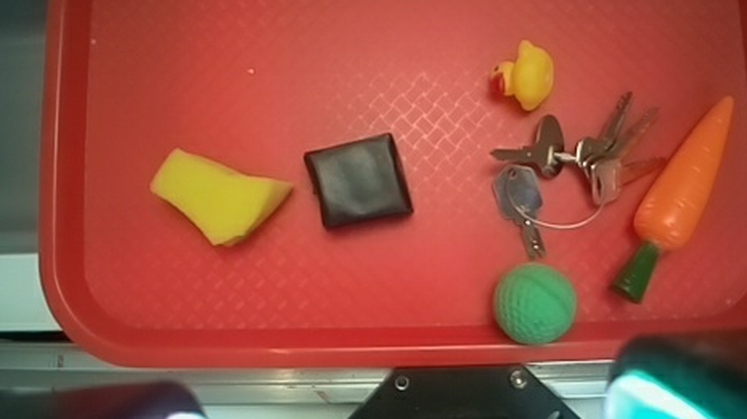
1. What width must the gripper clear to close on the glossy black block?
~4.8 cm
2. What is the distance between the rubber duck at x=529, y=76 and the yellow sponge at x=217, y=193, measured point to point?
~18.3 cm
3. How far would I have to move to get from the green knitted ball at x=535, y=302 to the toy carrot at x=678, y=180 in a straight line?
~10.8 cm
